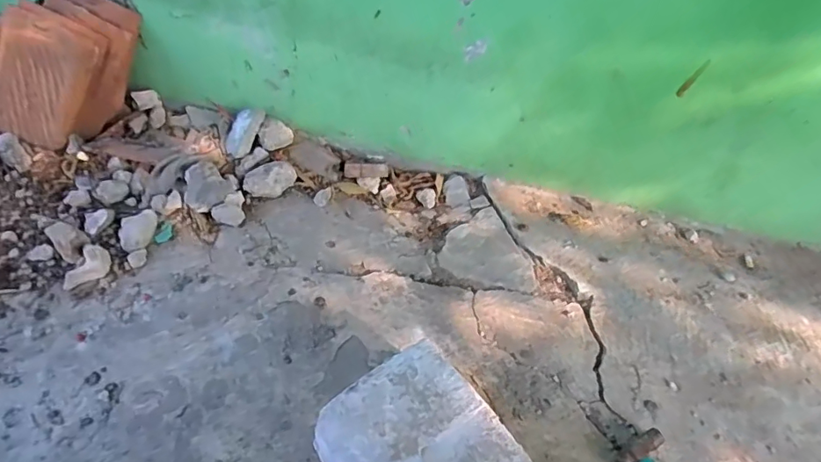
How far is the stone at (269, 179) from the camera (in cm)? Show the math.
Endpoints: (247, 192), (294, 168)
Actual size ~ 10.7 cm
Size in the image = sqrt((294 - 247)**2 + (192 - 168)**2) = 53 px
Focal length ~ 520 px
Distance from the camera = focal length * actual size / size in the image = 520 * 10.7 / 53 = 105.0 cm
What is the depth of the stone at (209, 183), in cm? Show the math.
Endpoints: (187, 168), (221, 203)
Actual size ~ 9.3 cm
Size in the image = sqrt((221 - 187)**2 + (203 - 168)**2) = 49 px
Distance from the camera = focal length * actual size / size in the image = 520 * 9.3 / 49 = 98.7 cm
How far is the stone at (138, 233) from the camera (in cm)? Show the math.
Endpoints: (142, 210), (142, 249)
Actual size ~ 6.9 cm
Size in the image = 249 - 210 = 39 px
Distance from the camera = focal length * actual size / size in the image = 520 * 6.9 / 39 = 92.0 cm
